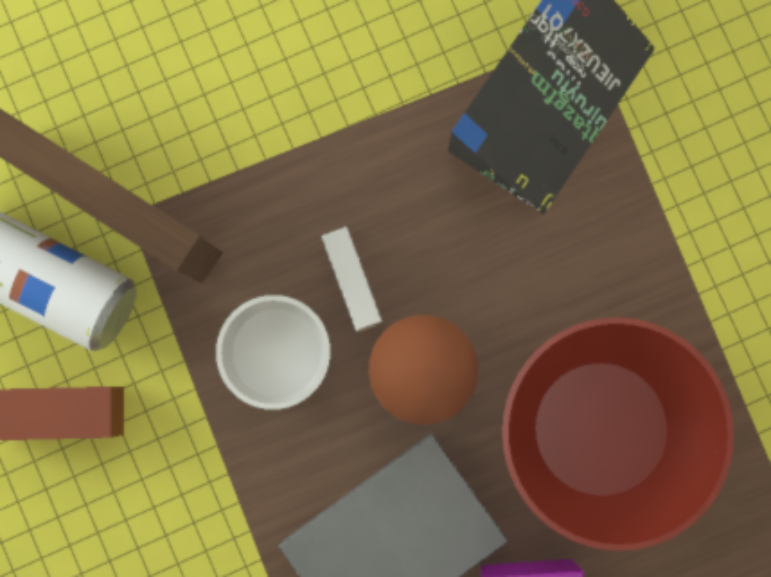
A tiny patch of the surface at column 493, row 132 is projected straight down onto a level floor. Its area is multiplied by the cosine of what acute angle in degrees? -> 36°
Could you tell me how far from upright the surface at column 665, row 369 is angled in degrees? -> 27°
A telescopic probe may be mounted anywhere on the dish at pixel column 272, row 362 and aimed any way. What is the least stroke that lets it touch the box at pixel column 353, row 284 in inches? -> 0.7 inches
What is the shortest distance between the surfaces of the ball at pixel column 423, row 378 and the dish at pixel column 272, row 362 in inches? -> 1.1 inches
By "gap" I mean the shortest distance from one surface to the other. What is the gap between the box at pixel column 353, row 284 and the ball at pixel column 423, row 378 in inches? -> 0.3 inches
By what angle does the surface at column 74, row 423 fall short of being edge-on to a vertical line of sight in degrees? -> 90°
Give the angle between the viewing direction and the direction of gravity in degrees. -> 5°
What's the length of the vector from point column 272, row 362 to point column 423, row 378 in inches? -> 4.7 inches
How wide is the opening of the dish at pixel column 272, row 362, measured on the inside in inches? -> 2.7 inches
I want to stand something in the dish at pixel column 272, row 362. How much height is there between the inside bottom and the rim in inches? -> 0.8 inches
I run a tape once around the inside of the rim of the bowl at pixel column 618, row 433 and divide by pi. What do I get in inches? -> 5.3 inches
